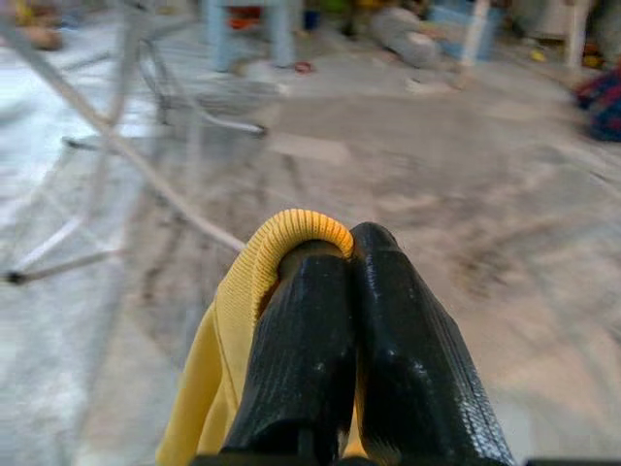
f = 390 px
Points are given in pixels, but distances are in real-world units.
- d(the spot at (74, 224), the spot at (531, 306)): 42 inches
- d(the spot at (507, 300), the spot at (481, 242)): 7 inches
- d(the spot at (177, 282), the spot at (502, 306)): 30 inches
